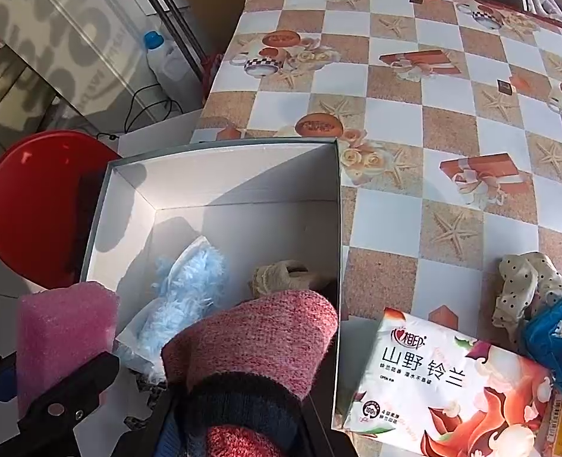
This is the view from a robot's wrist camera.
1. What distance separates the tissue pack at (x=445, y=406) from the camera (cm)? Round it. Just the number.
21
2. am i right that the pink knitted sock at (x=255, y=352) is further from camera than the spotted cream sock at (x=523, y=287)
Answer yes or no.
no
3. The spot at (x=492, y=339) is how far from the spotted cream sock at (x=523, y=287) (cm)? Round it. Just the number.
6
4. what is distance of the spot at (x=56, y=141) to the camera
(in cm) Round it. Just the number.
60
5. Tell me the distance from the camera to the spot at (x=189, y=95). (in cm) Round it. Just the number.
108
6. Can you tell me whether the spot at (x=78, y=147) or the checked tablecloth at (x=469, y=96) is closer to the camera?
checked tablecloth at (x=469, y=96)
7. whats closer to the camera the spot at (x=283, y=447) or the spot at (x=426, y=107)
spot at (x=283, y=447)
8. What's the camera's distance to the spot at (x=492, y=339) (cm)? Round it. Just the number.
28
